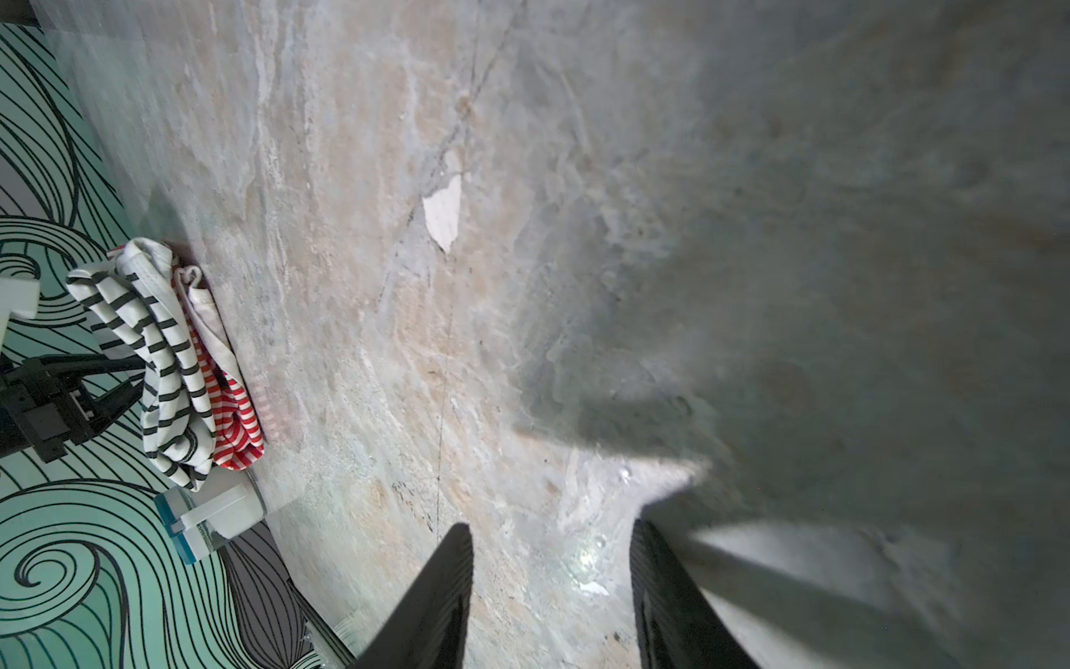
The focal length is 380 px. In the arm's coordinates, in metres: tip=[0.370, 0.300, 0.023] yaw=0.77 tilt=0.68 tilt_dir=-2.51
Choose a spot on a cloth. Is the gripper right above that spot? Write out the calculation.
Cloth: pixel (124, 291)
Where the gripper would land: (578, 504)
Gap right in the picture ≈ -0.354 m
Gap up in the picture ≈ 0.004 m
Picture right, in the arm's axes = (cos(yaw), sin(yaw)) = (cos(0.77), sin(0.77)) = (0.718, 0.696)
Picture up, in the arm's axes = (-sin(yaw), cos(yaw)) = (-0.696, 0.718)
Move = gap right × picture right + gap up × picture up = -0.354 × (0.718, 0.696) + 0.004 × (-0.696, 0.718) = (-0.257, -0.244) m
New position = tip + move = (0.370, 0.300) + (-0.257, -0.244) = (0.113, 0.056) m
Distance to move = √((-0.257)² + (-0.244)²) = 0.354 m
Lined up (within 0.02 m)? 0.354 ≥ 0.02, so no
